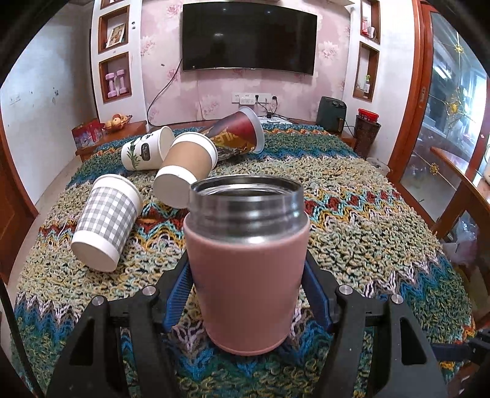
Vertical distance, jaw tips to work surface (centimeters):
4.3
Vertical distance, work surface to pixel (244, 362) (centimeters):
0.0
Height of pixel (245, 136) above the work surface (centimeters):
4.6
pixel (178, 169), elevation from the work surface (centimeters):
5.6
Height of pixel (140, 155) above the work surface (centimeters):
3.7
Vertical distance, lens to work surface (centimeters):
15.6
